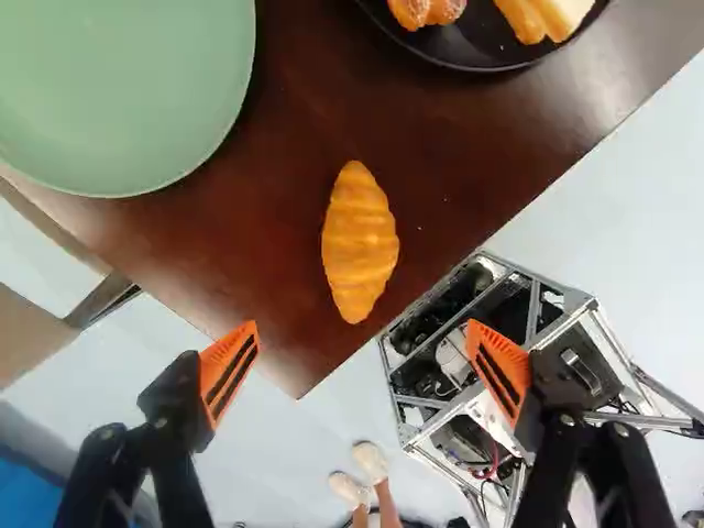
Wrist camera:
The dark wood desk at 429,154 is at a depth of 23.8 centimeters.
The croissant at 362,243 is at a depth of 21.3 centimeters.
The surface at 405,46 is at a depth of 19.6 centimeters.
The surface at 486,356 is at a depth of 15.2 centimeters.
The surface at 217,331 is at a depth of 27.5 centimeters.
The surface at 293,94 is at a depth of 21.5 centimeters.
